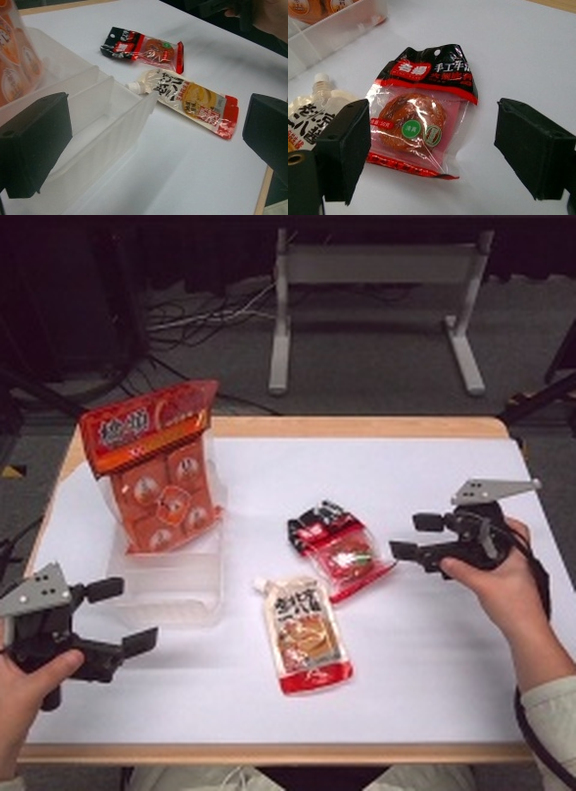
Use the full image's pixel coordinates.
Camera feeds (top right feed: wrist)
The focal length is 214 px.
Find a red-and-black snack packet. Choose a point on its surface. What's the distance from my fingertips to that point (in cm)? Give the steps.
Where the fingertips would meet: pixel (432, 110), depth ≈ 11.2 cm
Red-and-black snack packet: pixel (420, 112), depth ≈ 19.0 cm
Forward = object depth - fingertip depth = 19.0 - 11.2 = 7.8 cm
Right of the fingertips ≈ -0.4 cm
Down from the fingertips ≈ 0.7 cm
Straight-line distance = √(forward² + right² + down²) = √(7.8² + (-0.4)² + 0.7²) = 7.8 cm
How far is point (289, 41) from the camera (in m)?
0.259
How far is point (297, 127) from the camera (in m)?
0.215
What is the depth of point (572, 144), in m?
0.065
